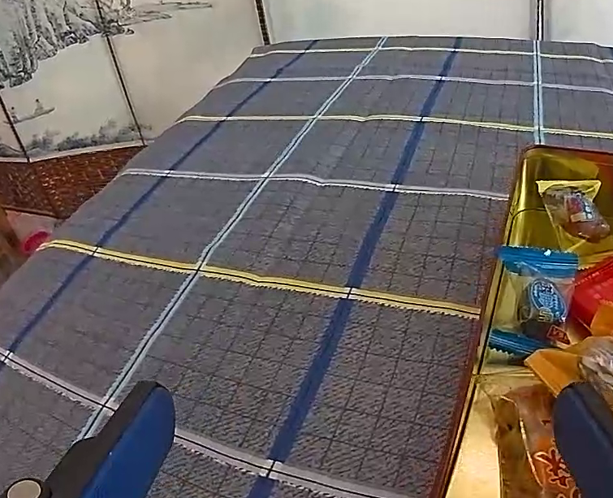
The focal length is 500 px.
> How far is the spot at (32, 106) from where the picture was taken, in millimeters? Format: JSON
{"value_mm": 1307}
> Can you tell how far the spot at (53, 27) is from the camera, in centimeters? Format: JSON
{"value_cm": 111.1}
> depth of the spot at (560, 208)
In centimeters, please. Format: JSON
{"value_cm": 25.6}
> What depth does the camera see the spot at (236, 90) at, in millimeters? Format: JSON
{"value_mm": 578}
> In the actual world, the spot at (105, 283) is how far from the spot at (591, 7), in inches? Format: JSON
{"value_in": 30.3}
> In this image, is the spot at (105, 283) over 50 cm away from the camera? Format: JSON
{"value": false}
